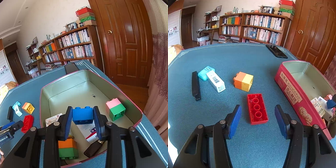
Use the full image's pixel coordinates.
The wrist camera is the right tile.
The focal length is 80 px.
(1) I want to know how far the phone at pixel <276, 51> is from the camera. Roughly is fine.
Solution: 41 centimeters.
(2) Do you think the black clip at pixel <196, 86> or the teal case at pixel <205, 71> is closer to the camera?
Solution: The black clip.
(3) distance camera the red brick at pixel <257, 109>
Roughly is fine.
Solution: 15 centimeters.
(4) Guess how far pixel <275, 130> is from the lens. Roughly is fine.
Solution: 14 centimeters.
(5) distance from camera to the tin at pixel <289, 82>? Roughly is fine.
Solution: 17 centimeters.
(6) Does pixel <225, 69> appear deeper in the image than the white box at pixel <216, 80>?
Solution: Yes.
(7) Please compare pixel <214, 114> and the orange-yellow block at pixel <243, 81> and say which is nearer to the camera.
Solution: Pixel <214, 114>.
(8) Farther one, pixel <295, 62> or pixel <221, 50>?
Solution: Pixel <221, 50>.
